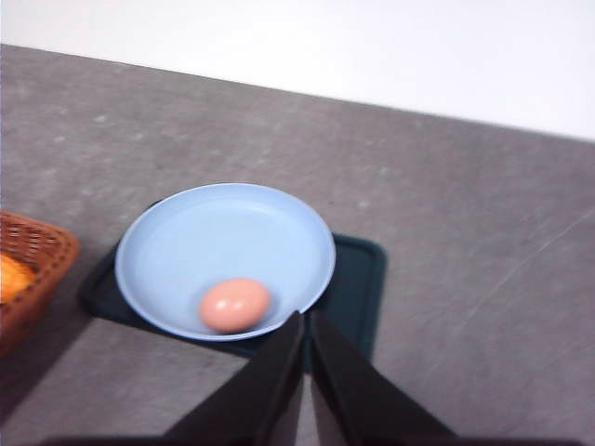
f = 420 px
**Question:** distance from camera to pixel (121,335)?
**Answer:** 36.0 centimeters

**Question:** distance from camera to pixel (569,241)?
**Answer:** 49.7 centimeters

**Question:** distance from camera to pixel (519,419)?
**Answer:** 32.9 centimeters

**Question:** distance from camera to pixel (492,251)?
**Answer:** 47.4 centimeters

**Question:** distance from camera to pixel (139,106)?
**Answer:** 67.0 centimeters

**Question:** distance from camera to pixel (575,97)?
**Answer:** 65.5 centimeters

